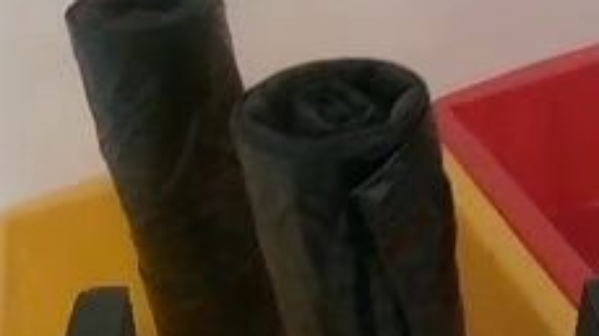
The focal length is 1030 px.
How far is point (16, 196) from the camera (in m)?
0.485
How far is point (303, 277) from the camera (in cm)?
21.1
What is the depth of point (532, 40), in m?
0.527
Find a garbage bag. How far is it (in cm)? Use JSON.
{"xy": [378, 266], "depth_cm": 20.4}
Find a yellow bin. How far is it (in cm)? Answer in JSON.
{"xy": [48, 256], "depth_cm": 40.9}
